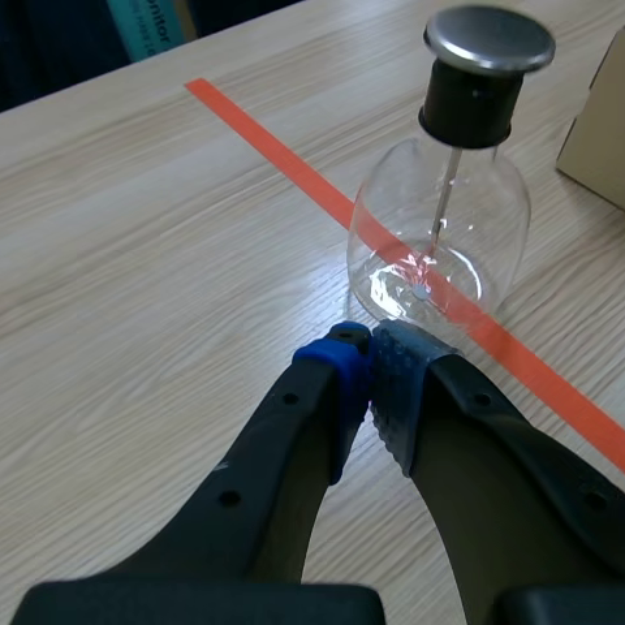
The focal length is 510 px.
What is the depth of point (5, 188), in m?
0.376
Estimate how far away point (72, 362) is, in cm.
29.0
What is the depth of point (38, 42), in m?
0.453
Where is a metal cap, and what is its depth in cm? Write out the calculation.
Position in the image: (478, 39)
Opposite edges: (424, 33), (554, 48)
Size in the image = sqrt((554 - 424)^2 + (48 - 33)^2) = 131 px
Actual size: about 4.7 cm
Depth = focal length * actual size / size in the image = 510 * 4.7 / 131 = 18.3 cm
